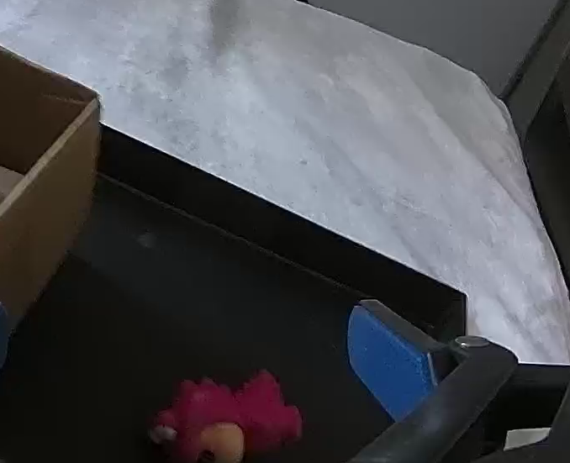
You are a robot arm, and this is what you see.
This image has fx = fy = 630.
### From the camera, how far is the shallow black tray at pixel column 245, row 268? [millimetres] Just the number.
363

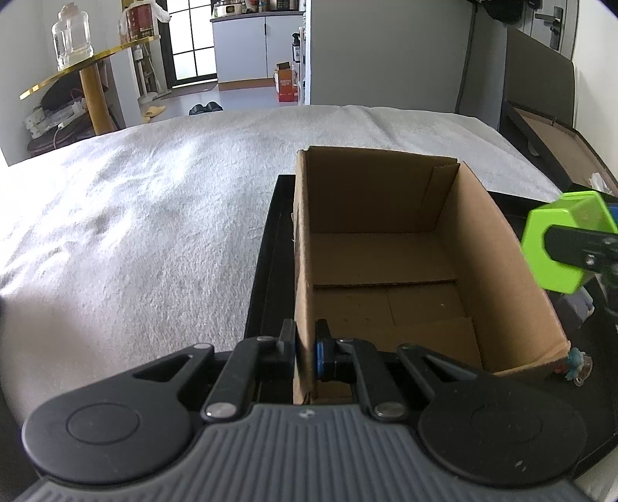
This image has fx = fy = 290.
### From the camera, how far is point column 282, row 82? [millimetres] Just the number.
1838

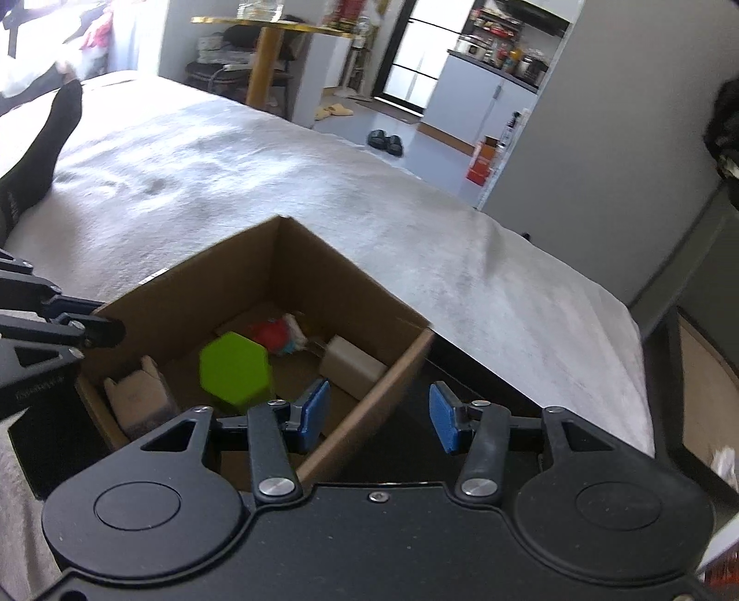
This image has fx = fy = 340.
### From the camera, how far is the red toy at pixel column 273, row 335? [millimetres] Just the number.
263

